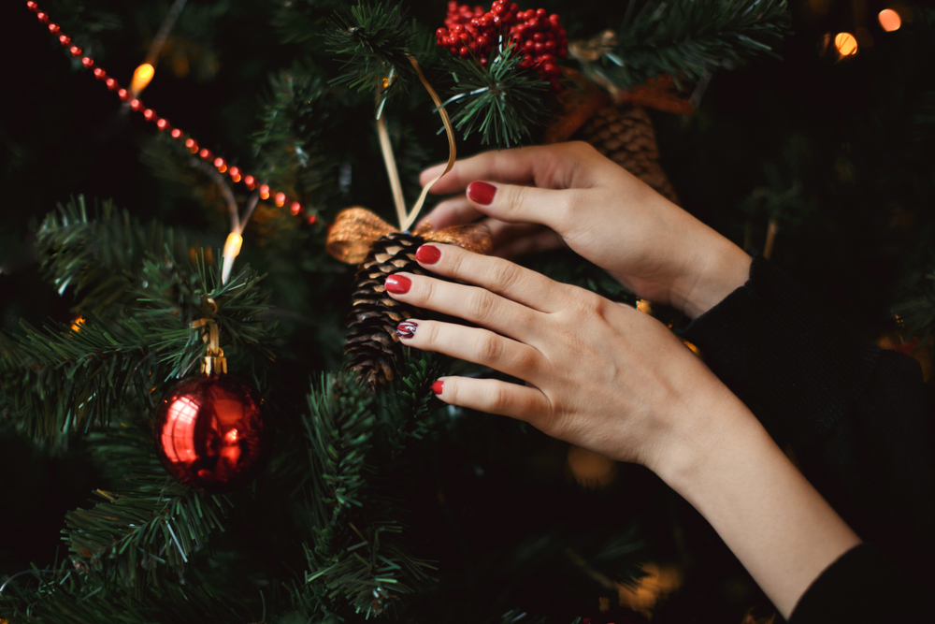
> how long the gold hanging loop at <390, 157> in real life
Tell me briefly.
The span of the gold hanging loop at <390, 157> along its longest direction is 9.0 cm.
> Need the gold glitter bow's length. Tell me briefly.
The maximum extent of the gold glitter bow is roughly 8.2 cm.
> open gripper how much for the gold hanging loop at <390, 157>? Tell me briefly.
The physical width of the gold hanging loop at <390, 157> comes out to 3.9 cm.
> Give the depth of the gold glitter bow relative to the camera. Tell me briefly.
The estimated depth of the gold glitter bow from the camera is 27.8 cm.
